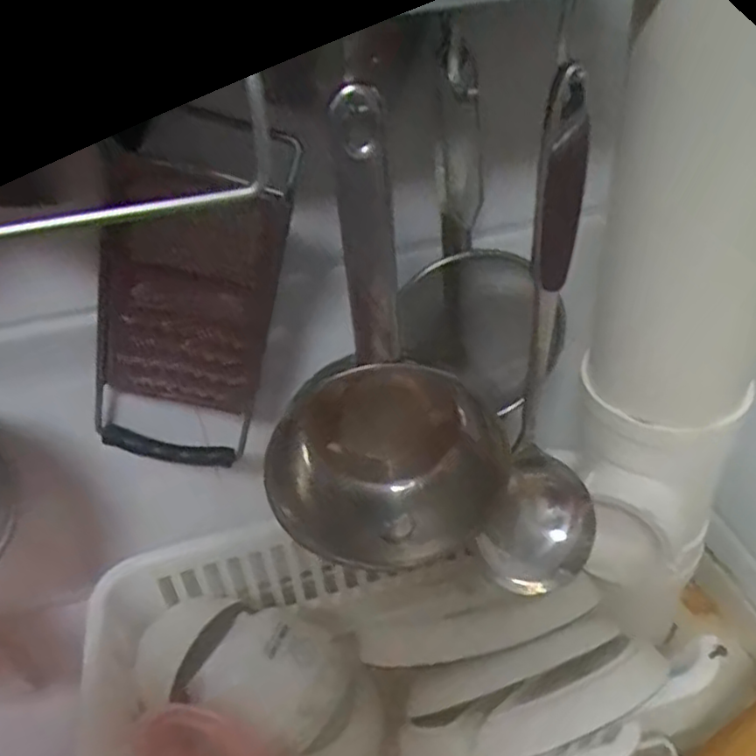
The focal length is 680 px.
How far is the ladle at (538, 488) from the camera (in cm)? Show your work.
Endpoints: (585, 73), (504, 587)
Real span ≈ 30.4 cm
Apparent span = √((585 - 504)² + (587 - 73)²) = 520 px
Distance from the camera = focal length · real span / apparent span = 680 · 30.4 / 520 = 39.8 cm
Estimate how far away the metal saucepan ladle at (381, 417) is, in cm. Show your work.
Endpoints: (375, 88), (295, 540)
Real span ≈ 27.4 cm
Apparent span = √((375 - 295)² + (540 - 88)²) = 459 px
Distance from the camera = focal length · real span / apparent span = 680 · 27.4 / 459 = 40.6 cm
